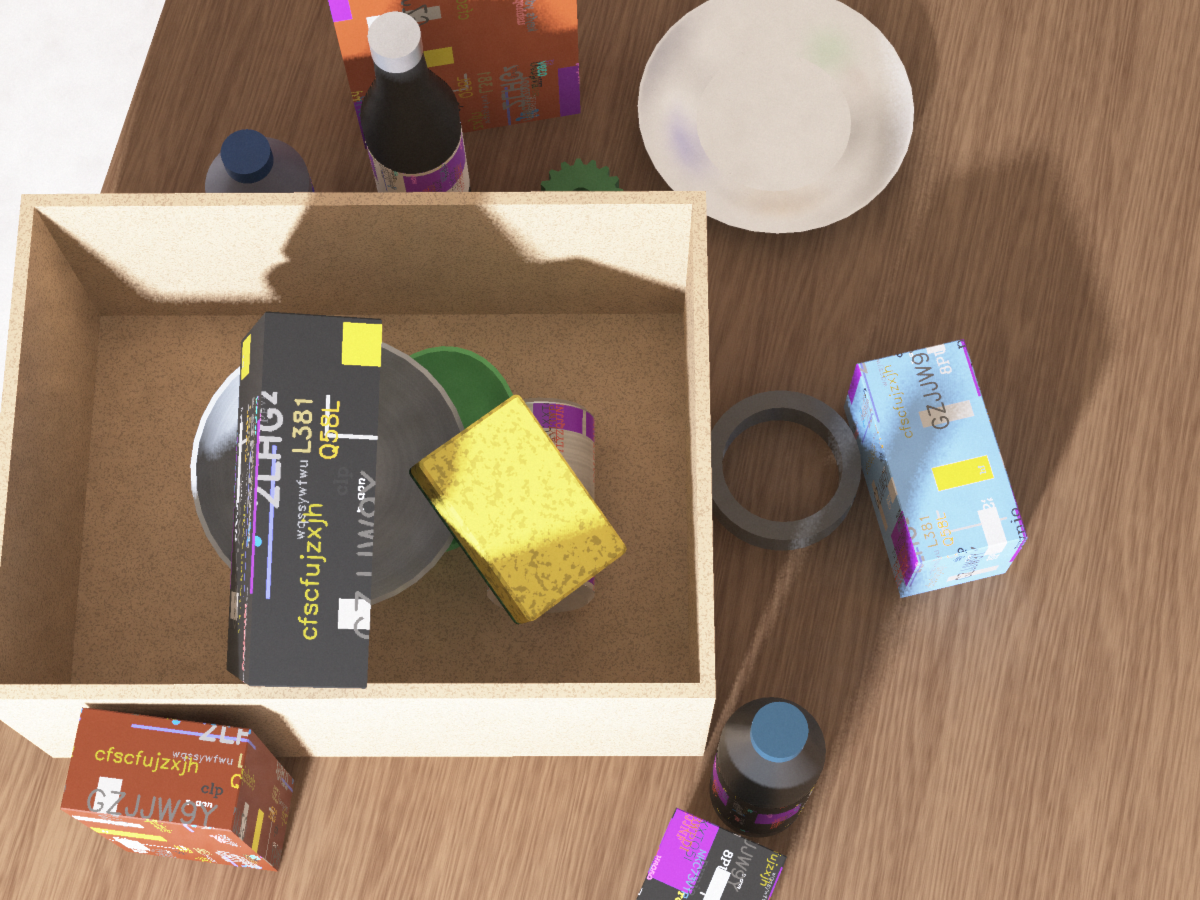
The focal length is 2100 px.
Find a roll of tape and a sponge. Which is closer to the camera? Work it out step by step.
Roll of tape: at (809, 418), depth ≈ 134.3 cm
Sponge: at (517, 510), depth ≈ 120.5 cm
Depths: 120.5 < 134.3
Closer: sponge
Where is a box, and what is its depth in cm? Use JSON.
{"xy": [178, 789], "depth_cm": 112.4}
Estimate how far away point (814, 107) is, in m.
1.429
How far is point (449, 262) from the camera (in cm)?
130.4
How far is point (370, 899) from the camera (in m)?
1.265
